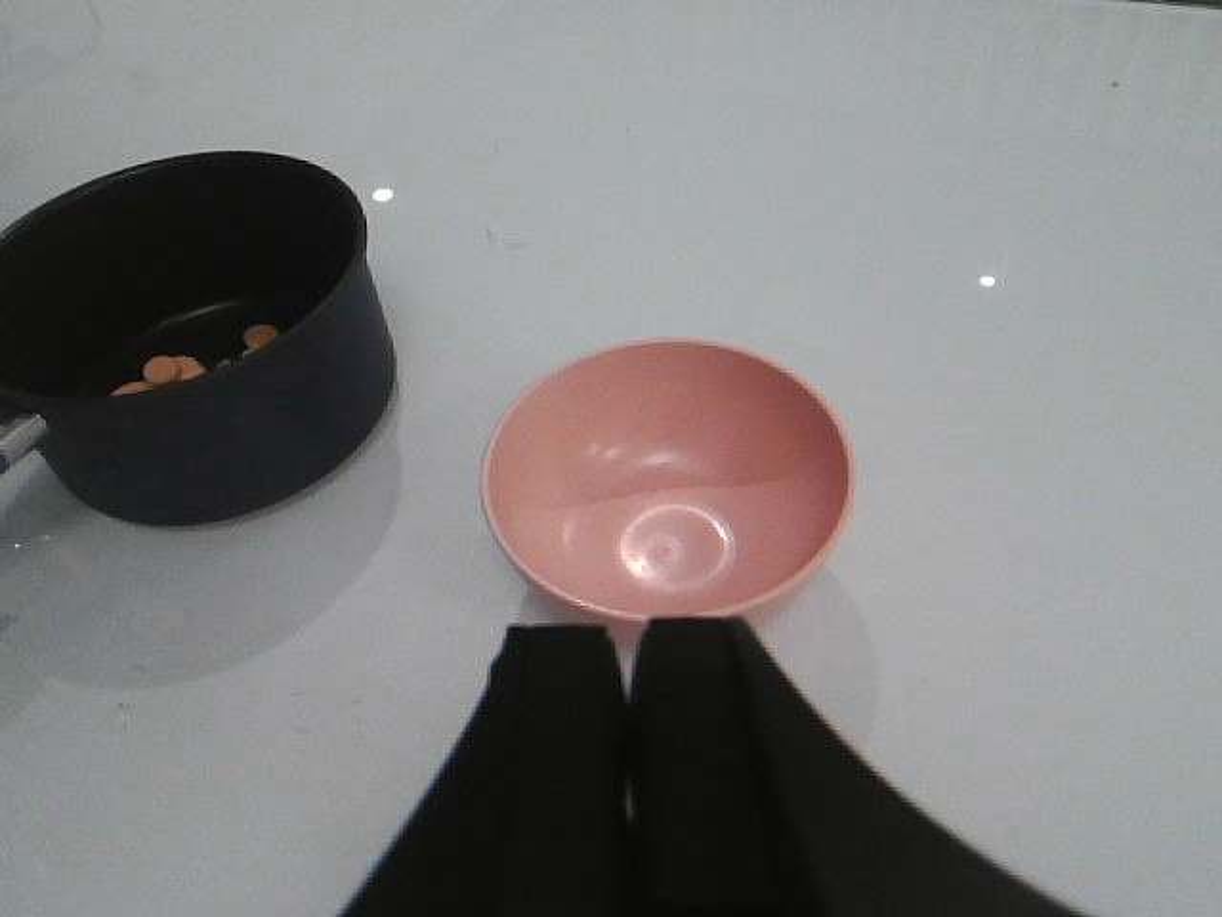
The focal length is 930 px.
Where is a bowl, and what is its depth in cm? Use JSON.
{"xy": [669, 478], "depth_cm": 40.5}
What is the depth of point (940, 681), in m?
0.34
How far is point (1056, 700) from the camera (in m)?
0.33
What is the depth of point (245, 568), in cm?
40.4
